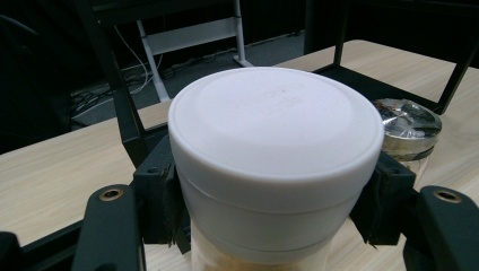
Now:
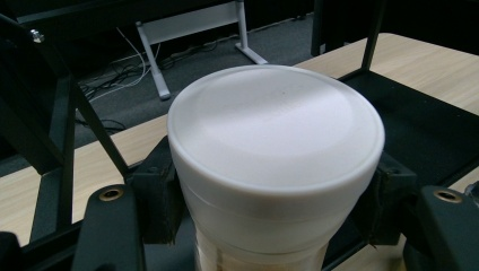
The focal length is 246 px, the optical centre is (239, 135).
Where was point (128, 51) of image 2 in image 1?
[131, 61]
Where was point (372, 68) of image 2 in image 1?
[342, 64]
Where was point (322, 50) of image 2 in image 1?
hidden
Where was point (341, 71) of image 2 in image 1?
[317, 66]
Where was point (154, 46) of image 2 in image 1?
[156, 57]
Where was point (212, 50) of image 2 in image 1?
[211, 62]
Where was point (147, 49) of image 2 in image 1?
[150, 59]
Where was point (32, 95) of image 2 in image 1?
[42, 97]
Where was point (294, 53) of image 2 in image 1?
hidden
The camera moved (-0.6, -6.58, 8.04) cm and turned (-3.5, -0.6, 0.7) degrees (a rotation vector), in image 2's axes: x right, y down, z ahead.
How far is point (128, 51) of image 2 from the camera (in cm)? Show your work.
Same point in image 1: (131, 61)
Lens distortion: small
With the camera's turn undone = (131, 61) rotated by (3.5, 0.6, -0.7) degrees = (131, 46)
Shift in y = 46 - 51 = -5 px, too small to triangulate
Estimated depth: about 193.2 cm
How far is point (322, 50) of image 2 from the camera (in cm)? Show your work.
Same point in image 1: hidden, so can't triangulate
Estimated depth: about 143.1 cm
